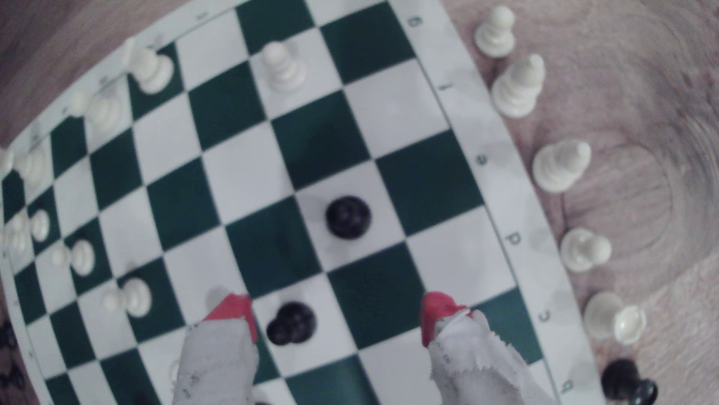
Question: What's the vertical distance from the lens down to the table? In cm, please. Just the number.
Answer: 19.6

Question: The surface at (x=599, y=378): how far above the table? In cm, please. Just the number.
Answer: 0.0

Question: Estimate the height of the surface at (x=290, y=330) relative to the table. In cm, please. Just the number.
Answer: 2.5

